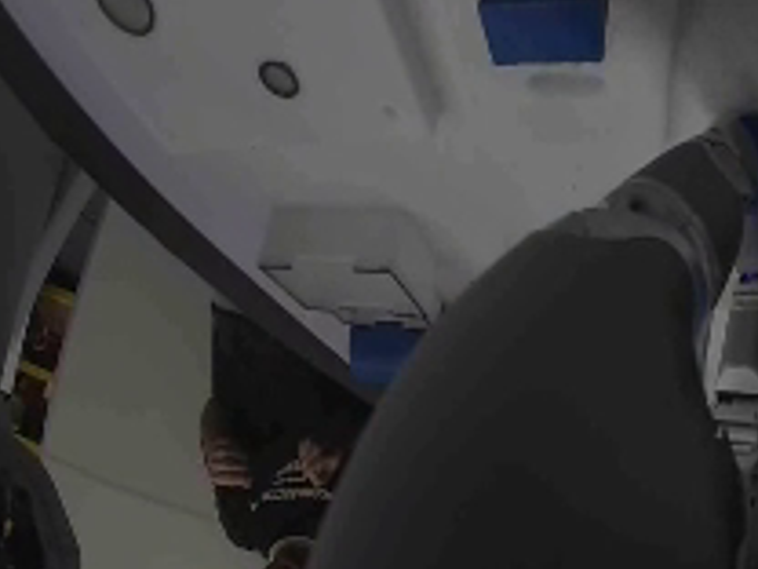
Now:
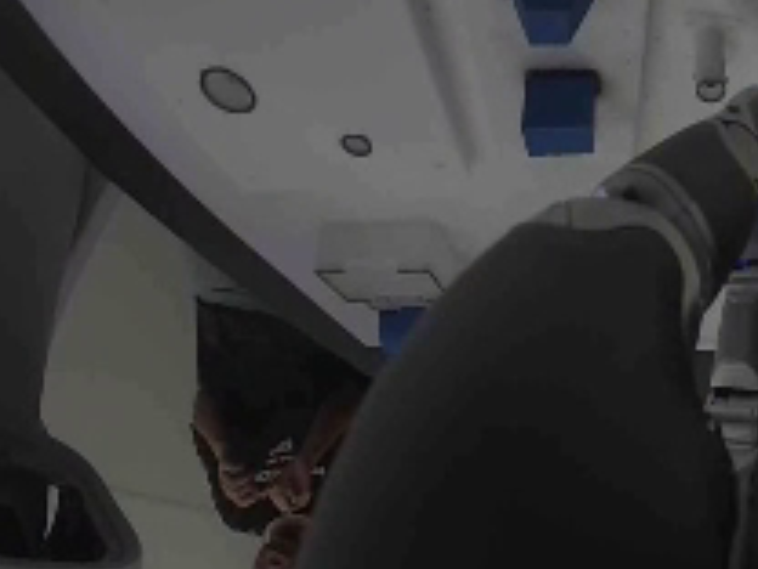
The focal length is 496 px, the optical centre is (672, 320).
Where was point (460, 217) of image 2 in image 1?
[433, 201]
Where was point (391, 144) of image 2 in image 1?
[324, 81]
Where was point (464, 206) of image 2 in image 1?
[435, 184]
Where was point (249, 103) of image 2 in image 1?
[148, 20]
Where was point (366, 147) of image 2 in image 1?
[291, 84]
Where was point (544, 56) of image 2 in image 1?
out of view
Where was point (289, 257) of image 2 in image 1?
[247, 250]
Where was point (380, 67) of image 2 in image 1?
out of view
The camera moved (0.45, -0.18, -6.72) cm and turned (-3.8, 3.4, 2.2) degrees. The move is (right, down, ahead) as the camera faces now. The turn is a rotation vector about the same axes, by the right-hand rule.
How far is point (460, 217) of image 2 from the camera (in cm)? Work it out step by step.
In image 1: (433, 201)
Lens distortion: too large to triangulate
Depth ≈ 22.4 cm
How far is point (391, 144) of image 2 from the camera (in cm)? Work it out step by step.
In image 1: (324, 81)
Lens distortion: too large to triangulate
Depth ≈ 16.2 cm
